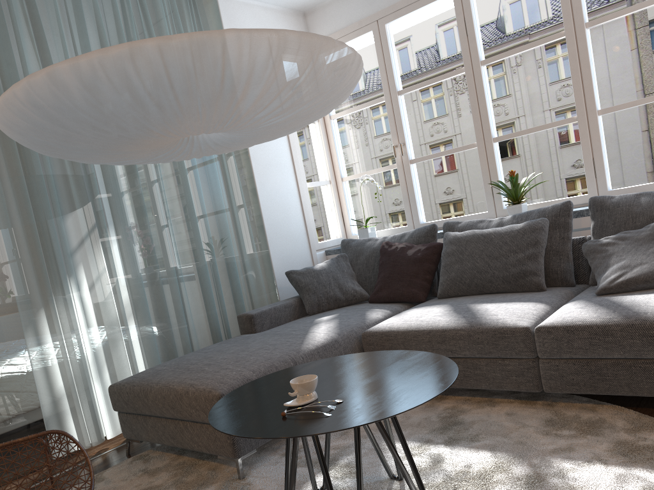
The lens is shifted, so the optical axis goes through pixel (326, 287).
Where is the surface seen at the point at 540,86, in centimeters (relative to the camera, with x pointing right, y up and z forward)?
(2084, 1963, 5510)

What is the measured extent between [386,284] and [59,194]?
2011 mm

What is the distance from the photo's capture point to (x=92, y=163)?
249 centimetres

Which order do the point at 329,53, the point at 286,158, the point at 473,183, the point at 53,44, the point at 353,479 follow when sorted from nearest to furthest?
1. the point at 329,53
2. the point at 353,479
3. the point at 53,44
4. the point at 286,158
5. the point at 473,183

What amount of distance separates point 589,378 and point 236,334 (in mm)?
2347

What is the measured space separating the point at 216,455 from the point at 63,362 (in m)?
1.11

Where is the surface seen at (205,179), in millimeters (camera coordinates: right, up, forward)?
(-825, 736, 3848)

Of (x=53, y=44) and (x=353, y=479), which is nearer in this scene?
(x=353, y=479)

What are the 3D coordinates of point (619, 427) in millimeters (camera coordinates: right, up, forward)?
(1155, -552, 2228)

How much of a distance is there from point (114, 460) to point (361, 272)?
1988mm

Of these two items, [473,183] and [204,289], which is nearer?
[204,289]

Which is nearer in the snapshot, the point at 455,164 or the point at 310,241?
the point at 310,241

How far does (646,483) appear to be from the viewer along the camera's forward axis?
1.80 meters

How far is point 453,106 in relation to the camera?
60810 mm

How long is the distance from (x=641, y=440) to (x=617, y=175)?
5735 cm

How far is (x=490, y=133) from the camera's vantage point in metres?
3.96

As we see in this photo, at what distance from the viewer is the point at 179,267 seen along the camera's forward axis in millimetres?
3636

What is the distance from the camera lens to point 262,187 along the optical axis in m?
4.24

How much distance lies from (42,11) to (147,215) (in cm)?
123

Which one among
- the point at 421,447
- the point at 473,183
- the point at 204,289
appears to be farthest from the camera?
the point at 473,183

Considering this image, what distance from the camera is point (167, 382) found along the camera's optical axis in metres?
2.73

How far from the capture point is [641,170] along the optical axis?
167ft

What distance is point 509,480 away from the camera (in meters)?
1.98
